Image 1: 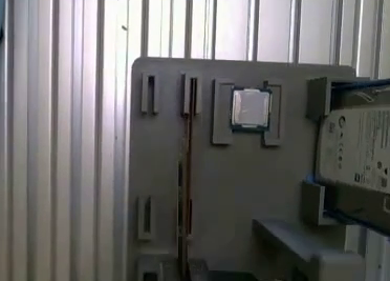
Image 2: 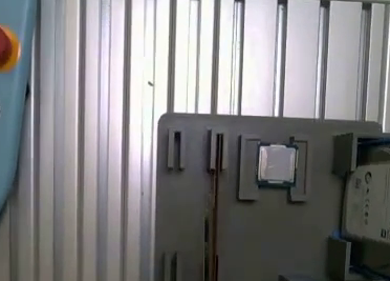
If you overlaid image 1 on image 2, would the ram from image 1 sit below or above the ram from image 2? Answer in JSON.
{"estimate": "above"}

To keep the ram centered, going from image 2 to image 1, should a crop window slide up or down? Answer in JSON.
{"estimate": "up"}

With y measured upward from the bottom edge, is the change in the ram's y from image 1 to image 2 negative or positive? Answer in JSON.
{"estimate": "negative"}

